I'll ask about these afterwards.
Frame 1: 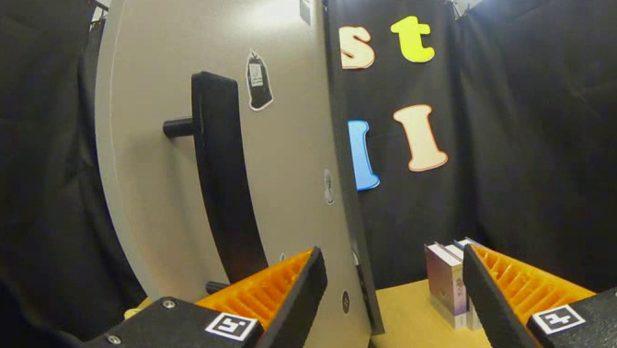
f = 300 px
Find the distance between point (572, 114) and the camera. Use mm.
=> 619 millimeters
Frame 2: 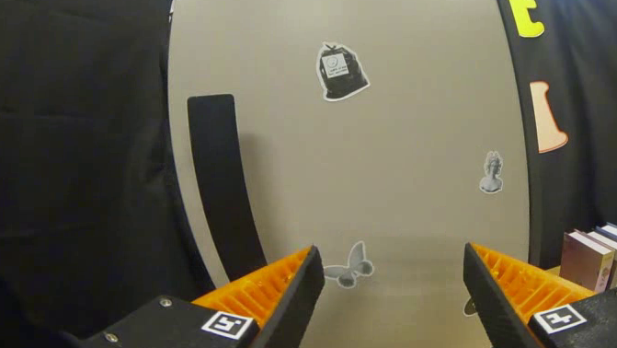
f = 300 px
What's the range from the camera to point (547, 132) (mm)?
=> 834 millimeters
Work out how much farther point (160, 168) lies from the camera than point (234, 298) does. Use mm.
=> 911 millimeters
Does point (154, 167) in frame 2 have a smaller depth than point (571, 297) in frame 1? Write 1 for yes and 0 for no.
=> 0
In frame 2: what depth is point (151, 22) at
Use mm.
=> 994 millimeters
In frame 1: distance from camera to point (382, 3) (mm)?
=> 1174 millimeters
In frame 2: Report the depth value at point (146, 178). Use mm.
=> 967 millimeters
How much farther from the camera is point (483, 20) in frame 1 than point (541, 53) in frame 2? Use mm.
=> 143 millimeters
